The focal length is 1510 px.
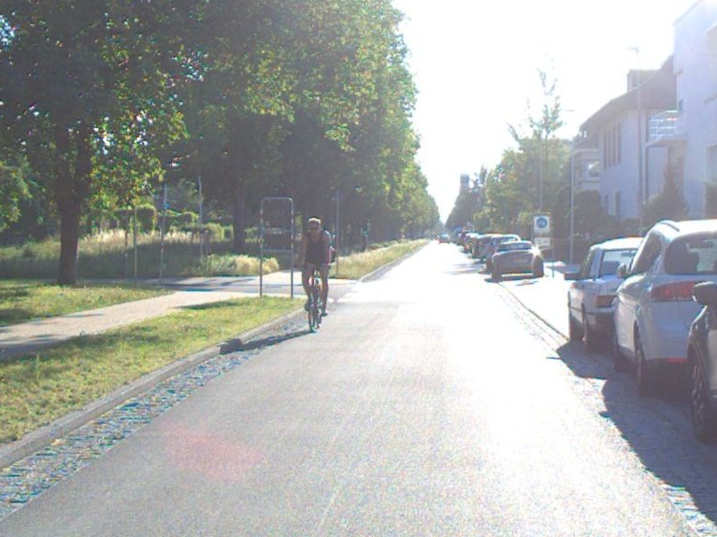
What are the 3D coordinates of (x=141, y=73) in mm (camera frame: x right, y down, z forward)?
(-4915, -4216, 34093)

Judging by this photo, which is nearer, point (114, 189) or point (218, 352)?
point (218, 352)

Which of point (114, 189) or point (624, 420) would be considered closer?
point (624, 420)

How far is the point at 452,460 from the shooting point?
10083 millimetres

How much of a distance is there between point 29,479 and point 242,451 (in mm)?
1594

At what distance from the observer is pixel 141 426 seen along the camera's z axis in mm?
11904

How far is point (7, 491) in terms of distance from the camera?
9.13 m

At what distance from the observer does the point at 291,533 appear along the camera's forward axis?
753cm

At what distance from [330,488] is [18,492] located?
191 cm

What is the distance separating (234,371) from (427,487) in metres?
7.64

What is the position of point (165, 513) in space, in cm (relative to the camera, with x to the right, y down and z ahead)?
(-104, 126, 819)

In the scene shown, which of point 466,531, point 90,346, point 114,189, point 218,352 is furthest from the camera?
point 114,189

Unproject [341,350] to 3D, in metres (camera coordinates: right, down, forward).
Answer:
(-0.21, 0.99, 19.10)

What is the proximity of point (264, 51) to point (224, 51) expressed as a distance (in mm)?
880

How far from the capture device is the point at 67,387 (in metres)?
14.0

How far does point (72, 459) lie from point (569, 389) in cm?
557

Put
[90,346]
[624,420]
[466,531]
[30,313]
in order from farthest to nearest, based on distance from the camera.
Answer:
[30,313] → [90,346] → [624,420] → [466,531]

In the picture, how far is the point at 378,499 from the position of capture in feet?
28.0

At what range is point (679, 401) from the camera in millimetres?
13321

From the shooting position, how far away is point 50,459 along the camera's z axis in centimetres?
1047

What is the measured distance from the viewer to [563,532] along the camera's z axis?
7658mm

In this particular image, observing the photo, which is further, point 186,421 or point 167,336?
point 167,336

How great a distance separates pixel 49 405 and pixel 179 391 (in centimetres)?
207
